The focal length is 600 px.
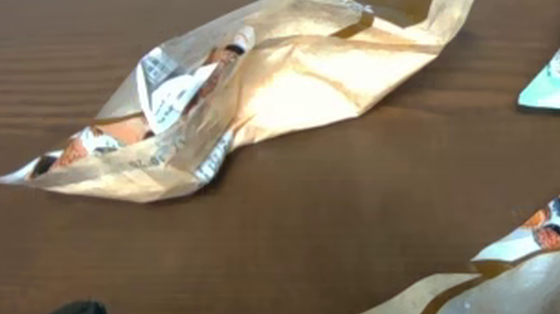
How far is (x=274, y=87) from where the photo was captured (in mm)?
295

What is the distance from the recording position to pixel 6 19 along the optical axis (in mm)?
434

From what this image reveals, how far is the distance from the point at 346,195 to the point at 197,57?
9.2cm

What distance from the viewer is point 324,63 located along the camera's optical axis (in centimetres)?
29.2

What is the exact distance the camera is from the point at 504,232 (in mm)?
254

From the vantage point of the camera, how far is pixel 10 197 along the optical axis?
0.320m

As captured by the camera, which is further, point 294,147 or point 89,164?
point 294,147

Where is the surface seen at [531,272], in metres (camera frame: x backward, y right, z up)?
(-0.231, 0.102, -0.048)

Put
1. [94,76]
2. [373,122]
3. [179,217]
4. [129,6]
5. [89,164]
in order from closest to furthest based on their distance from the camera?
[89,164] → [179,217] → [373,122] → [94,76] → [129,6]

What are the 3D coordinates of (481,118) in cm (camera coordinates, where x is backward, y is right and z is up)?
(-30.2, 10.6, 2.0)

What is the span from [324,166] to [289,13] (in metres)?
0.077

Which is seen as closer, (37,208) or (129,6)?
(37,208)

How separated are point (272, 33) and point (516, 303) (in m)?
0.162

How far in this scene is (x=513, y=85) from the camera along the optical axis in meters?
0.314

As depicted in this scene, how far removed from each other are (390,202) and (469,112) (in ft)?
0.240

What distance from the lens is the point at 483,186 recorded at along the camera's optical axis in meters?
0.272

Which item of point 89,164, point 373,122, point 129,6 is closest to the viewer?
point 89,164

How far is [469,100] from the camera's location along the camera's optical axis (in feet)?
1.026

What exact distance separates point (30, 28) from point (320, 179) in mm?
242

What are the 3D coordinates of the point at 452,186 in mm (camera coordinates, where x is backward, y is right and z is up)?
(-275, 82, -14)

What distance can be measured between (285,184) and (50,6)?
0.797 feet

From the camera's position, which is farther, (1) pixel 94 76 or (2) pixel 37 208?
(1) pixel 94 76

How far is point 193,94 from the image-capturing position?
0.262 meters
